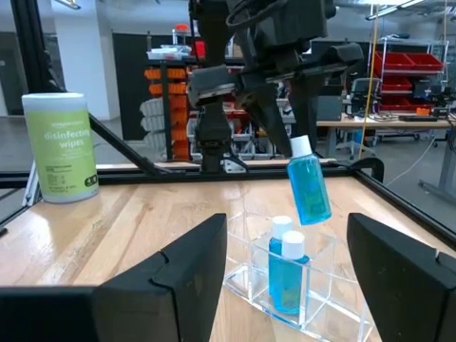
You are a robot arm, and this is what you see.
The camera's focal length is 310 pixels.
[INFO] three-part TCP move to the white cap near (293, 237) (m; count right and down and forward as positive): (+0.024, +0.115, +0.172)
